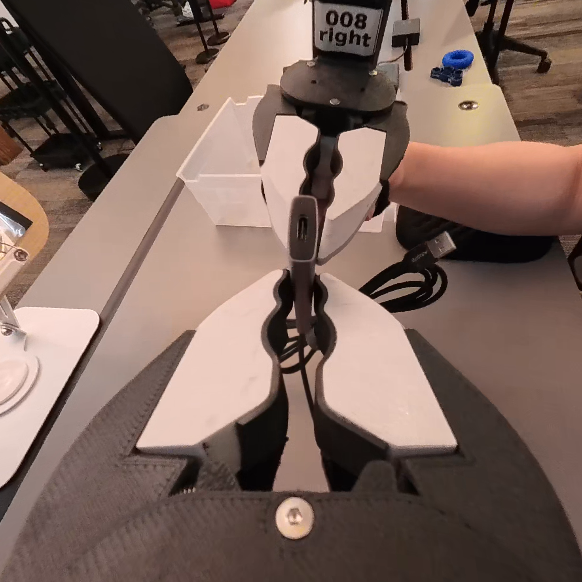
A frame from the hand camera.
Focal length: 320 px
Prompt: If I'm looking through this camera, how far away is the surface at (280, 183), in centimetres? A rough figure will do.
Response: about 16 cm

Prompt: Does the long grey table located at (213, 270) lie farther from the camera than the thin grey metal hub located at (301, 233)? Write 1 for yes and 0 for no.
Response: 1

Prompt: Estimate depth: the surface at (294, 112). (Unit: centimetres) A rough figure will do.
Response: about 19 cm

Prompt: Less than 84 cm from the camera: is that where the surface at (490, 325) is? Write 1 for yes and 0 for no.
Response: 1

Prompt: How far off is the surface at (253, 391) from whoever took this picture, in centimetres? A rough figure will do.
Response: about 8 cm

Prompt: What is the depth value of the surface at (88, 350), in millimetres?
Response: about 433 mm

